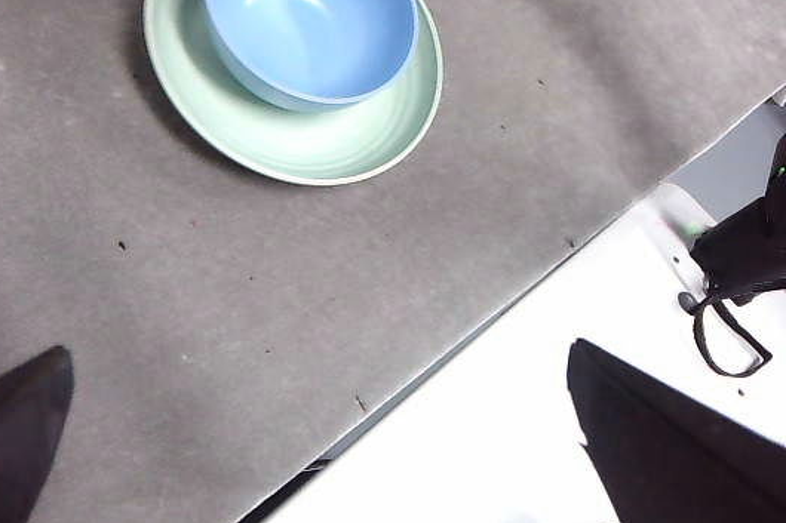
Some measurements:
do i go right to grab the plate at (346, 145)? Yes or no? yes
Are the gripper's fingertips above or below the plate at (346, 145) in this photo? below
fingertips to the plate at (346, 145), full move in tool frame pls right by 0.6in, down by 2.2in, forward by 13.2in
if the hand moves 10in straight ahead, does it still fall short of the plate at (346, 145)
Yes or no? yes
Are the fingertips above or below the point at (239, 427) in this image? above
